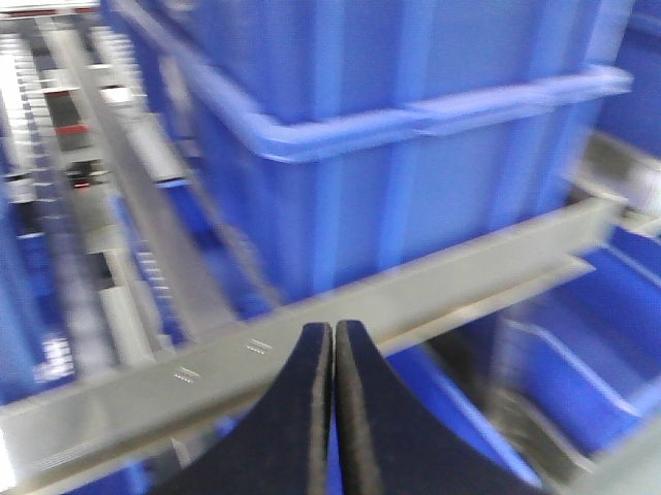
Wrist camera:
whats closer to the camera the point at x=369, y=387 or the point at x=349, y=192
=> point at x=369, y=387
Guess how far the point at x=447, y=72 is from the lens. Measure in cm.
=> 40.8
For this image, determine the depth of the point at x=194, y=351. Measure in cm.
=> 39.9
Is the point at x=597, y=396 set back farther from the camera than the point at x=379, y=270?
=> Yes
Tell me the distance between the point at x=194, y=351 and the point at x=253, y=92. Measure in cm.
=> 20.9
